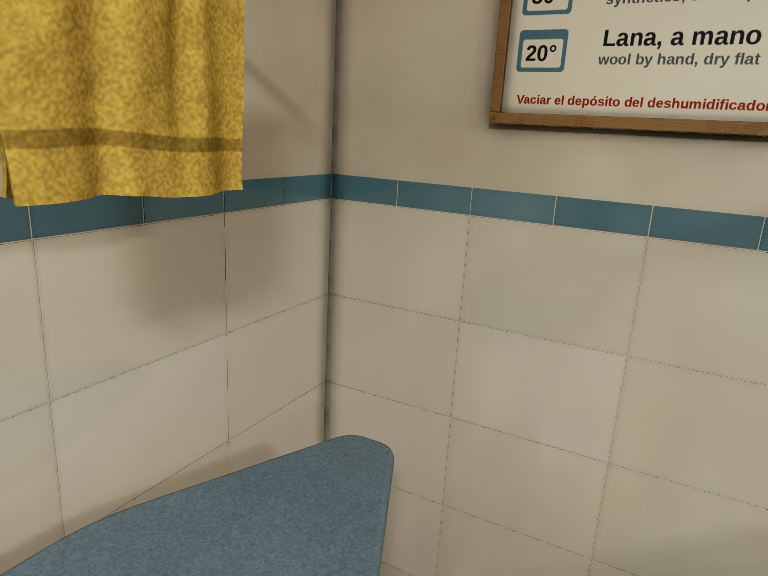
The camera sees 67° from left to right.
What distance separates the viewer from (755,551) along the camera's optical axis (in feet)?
3.06

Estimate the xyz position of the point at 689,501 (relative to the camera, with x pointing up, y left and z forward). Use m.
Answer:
(-0.354, -0.507, 0.964)

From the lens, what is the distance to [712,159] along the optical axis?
33.43 inches

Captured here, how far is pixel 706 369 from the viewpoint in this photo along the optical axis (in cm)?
91.0

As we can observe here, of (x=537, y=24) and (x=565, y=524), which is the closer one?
(x=537, y=24)

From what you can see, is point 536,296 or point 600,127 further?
point 536,296

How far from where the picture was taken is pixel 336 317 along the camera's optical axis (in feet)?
4.03

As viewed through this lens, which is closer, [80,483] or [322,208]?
[80,483]

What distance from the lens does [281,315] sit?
1.09m

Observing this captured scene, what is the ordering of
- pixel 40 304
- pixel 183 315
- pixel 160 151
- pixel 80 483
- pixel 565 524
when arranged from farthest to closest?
pixel 565 524
pixel 183 315
pixel 80 483
pixel 40 304
pixel 160 151

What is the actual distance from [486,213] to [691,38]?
1.293 feet

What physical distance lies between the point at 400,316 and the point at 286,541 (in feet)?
1.84

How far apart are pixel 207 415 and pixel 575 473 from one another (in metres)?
0.66

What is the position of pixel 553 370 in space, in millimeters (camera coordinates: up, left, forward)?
(-146, -300, 1028)

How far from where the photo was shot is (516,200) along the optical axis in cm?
99.7

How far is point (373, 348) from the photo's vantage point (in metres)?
1.20

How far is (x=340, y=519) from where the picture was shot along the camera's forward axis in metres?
0.71

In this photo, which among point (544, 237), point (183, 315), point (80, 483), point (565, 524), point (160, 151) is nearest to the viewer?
point (160, 151)

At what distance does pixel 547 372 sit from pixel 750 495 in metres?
0.36

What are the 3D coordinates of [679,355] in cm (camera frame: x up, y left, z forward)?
(-10.7, -47.0, 92.5)

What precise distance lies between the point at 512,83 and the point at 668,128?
0.25 meters

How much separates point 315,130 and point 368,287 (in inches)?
12.66

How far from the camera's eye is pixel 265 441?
1118 millimetres
